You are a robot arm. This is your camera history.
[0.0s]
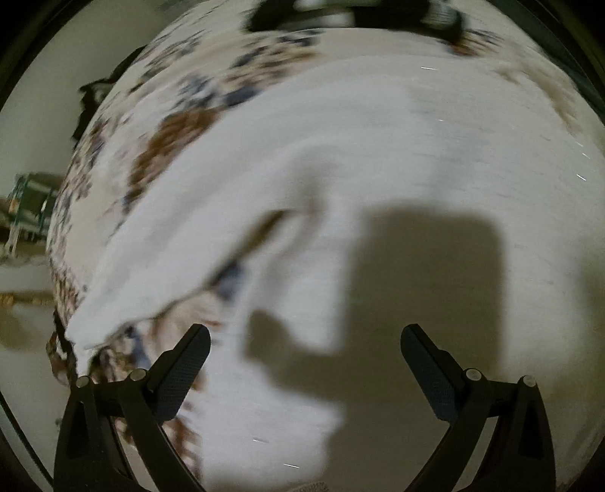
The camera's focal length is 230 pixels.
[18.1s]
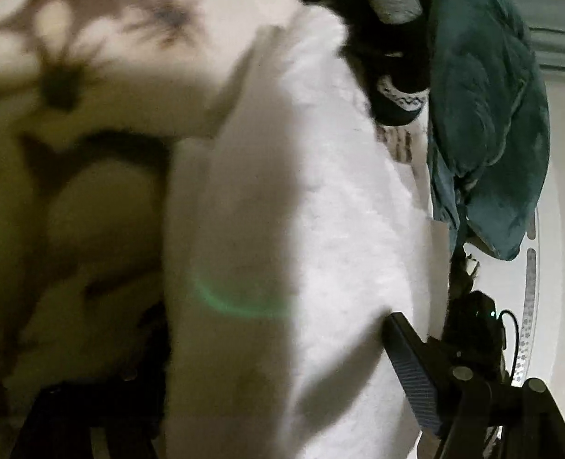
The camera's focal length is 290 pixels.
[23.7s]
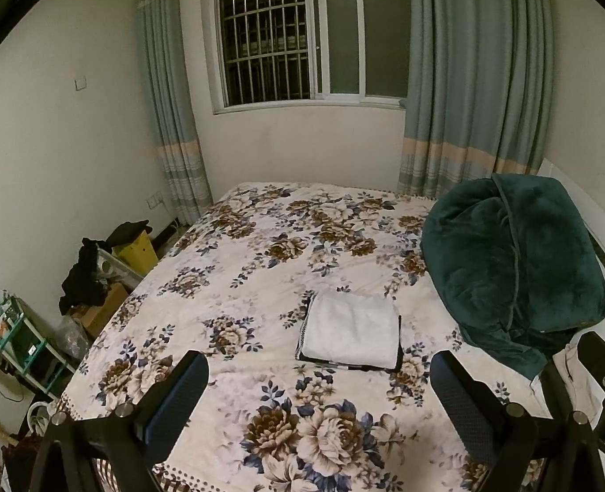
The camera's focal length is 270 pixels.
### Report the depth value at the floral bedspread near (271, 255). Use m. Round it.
1.07 m

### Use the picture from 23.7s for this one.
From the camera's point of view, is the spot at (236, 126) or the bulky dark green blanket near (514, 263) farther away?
the spot at (236, 126)

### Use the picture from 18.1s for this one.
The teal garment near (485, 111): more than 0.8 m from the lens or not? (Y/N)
N

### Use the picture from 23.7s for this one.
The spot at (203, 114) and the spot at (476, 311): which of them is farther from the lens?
the spot at (203, 114)

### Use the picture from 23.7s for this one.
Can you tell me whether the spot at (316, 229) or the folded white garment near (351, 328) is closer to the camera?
the folded white garment near (351, 328)

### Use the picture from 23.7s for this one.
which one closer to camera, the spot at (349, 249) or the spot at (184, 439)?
the spot at (184, 439)

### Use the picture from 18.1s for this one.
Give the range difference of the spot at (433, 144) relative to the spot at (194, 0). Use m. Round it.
0.37 m

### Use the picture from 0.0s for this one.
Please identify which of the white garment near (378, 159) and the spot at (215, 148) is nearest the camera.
the white garment near (378, 159)

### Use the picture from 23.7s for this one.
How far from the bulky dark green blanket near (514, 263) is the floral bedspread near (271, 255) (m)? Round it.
0.92 m

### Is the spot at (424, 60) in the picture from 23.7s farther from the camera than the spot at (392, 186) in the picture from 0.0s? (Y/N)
Y

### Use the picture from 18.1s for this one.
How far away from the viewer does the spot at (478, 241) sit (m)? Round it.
0.75 m

